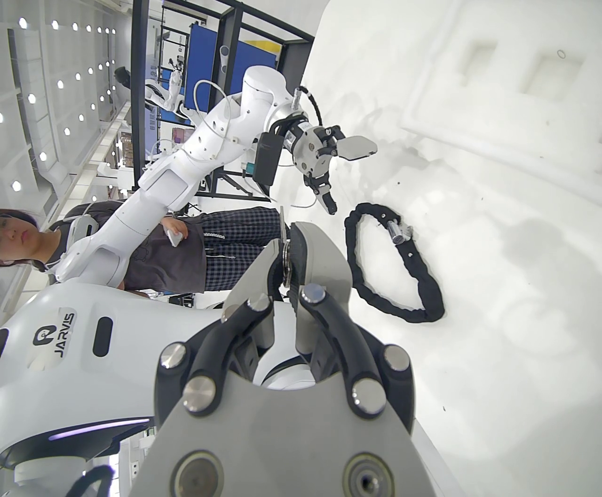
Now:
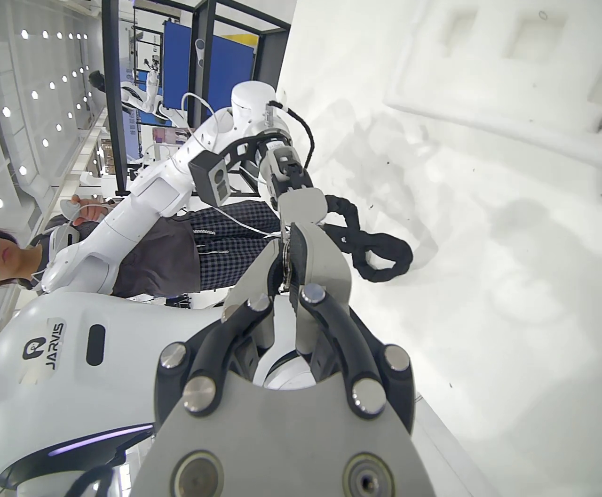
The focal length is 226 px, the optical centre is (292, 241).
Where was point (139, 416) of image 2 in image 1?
[138, 409]
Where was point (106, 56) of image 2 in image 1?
[134, 56]
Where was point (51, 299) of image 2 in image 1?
[63, 288]
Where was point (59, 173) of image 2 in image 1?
[77, 162]
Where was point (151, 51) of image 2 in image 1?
[176, 50]
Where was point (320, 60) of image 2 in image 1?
[340, 76]
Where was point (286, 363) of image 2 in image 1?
[285, 369]
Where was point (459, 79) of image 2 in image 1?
[474, 109]
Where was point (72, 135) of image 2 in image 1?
[94, 126]
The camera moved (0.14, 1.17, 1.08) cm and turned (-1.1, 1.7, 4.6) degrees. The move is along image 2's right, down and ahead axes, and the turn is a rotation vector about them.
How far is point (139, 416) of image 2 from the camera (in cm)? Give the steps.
Match in image 1: (138, 409)
Lens distortion: too large to triangulate
Depth by eye ~ 33.7 cm
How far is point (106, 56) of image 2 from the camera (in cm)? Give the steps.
Match in image 1: (134, 56)
Lens distortion: too large to triangulate
Depth by eye ~ 72.9 cm
